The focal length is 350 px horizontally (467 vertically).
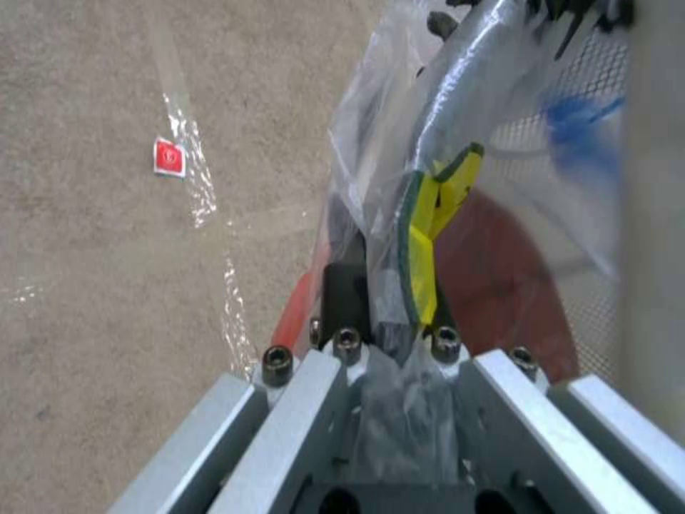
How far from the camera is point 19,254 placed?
44.5 cm

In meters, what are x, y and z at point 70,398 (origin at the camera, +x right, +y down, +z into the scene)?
(-0.327, 0.128, 0.417)

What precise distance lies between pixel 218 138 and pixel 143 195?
154mm

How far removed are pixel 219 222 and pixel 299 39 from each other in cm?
42.7

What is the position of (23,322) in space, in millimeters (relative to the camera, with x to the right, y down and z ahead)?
(-390, 60, 423)

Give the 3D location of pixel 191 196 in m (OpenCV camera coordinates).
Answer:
(-0.248, -0.074, 0.570)

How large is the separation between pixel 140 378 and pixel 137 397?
0.061 feet

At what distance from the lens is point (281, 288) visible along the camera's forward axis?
0.58 m

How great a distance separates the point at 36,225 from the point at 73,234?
0.141 feet

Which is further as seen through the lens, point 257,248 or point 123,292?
point 257,248

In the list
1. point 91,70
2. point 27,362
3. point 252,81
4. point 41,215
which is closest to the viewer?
point 27,362

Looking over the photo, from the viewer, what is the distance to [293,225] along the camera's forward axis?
2.074ft

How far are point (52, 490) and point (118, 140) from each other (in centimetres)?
37.4

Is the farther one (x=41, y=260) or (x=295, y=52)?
(x=295, y=52)

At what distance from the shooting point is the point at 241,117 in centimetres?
66.8

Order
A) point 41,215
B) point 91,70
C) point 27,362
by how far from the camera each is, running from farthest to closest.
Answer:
point 91,70 → point 41,215 → point 27,362

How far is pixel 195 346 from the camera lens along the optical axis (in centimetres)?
49.4

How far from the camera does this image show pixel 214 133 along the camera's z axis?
63.0 cm

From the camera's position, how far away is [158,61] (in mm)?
634

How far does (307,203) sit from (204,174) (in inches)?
7.23

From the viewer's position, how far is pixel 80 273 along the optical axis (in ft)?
1.53

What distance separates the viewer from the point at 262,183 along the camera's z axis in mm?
636

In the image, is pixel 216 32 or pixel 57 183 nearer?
pixel 57 183
